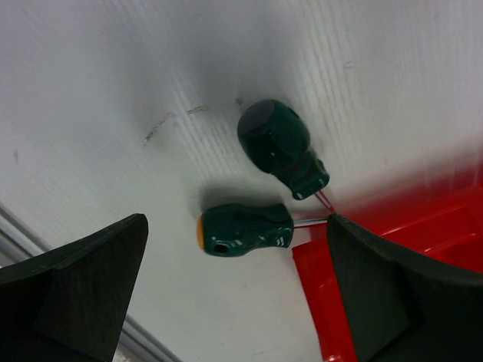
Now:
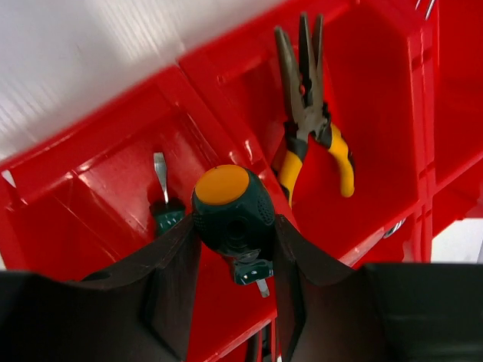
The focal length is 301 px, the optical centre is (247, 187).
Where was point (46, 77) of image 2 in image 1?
[353, 180]
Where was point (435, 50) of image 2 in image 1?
out of view
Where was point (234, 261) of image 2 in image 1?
moved
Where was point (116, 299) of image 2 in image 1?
on the gripper
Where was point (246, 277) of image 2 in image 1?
moved
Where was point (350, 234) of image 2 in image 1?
out of view
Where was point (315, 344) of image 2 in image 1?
on the gripper
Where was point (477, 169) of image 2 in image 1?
out of view
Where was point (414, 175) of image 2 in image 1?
out of view
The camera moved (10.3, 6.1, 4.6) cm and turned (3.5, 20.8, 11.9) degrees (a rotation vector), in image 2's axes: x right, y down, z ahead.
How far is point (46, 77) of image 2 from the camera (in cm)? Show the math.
In image 1: (353, 180)
Lens distortion: small
Corrected for the turn = (353, 180) rotated by (-3.5, -20.8, -11.9) degrees = (239, 189)
Parallax in x = 239 - 46 = 193 px
Pixels from centre = 239 - 247 = -8 px
Depth = (focal length × move right - pixels from centre × move ahead) / parallax = (301 × 10.3 - (-8) × 4.6) / 193 = (3100.3 - (-36.8)) / 193 = 3137.1 / 193 = 16.3 cm
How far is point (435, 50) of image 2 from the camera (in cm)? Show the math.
In image 1: out of view, so can't triangulate
Estimated depth ≈ 27.7 cm
